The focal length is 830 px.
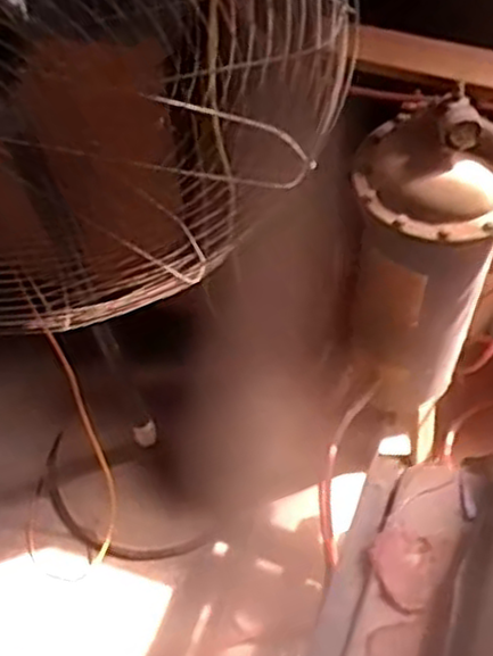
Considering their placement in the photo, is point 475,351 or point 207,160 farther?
point 475,351

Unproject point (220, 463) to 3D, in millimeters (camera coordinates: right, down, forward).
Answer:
(-51, 262, 1584)

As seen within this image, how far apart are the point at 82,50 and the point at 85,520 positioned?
967 millimetres

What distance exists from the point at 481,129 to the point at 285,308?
568 mm

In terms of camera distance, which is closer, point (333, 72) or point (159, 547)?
point (333, 72)

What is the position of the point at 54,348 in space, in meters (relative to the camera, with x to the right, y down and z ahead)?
(-0.389, 0.042, 1.661)

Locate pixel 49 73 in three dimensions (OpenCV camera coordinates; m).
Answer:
(-0.205, -0.264, 0.868)

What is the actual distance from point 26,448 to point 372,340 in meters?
0.748

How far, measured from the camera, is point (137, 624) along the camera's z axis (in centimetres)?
147.1

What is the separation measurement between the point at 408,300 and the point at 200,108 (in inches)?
20.57

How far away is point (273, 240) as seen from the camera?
1.503 metres

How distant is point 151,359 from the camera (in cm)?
165.7

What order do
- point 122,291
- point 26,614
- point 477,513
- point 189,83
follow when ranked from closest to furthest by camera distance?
point 477,513 → point 189,83 → point 122,291 → point 26,614

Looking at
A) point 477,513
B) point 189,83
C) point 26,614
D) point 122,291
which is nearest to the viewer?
point 477,513

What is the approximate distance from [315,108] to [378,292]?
0.497m

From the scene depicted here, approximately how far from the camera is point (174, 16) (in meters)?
0.802

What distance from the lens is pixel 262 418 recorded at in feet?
5.172

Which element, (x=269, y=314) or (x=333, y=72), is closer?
(x=333, y=72)

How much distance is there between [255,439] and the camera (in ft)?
5.159

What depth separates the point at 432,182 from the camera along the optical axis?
43.45 inches

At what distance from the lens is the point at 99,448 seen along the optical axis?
5.334ft

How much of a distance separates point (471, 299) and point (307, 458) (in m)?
0.437

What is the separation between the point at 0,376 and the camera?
1.736 metres
